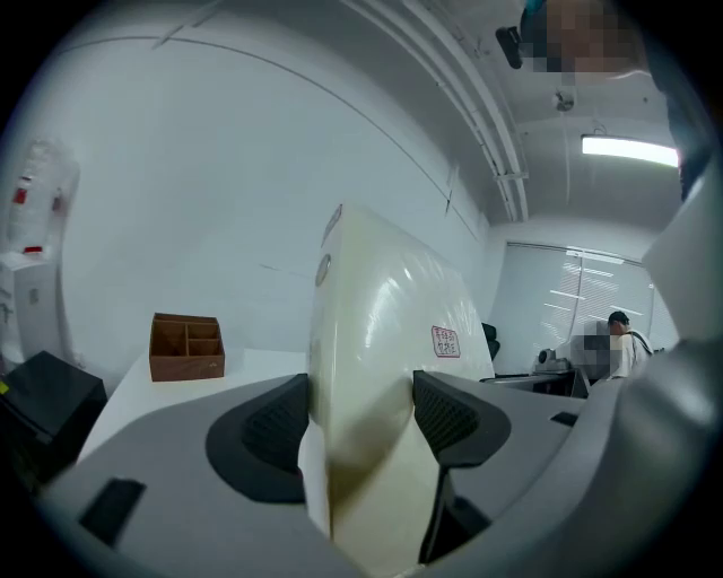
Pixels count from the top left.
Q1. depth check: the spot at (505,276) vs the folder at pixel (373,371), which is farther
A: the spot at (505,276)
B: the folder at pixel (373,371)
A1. A

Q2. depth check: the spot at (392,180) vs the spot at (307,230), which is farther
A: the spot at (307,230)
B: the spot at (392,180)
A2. B

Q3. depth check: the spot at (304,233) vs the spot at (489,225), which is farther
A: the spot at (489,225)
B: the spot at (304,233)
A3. A

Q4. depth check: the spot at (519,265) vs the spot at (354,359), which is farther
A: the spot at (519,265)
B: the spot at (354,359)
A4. A

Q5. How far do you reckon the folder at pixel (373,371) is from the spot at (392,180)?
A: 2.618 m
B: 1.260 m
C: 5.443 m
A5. B

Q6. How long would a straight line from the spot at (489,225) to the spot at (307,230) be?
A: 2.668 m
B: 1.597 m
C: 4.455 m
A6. A

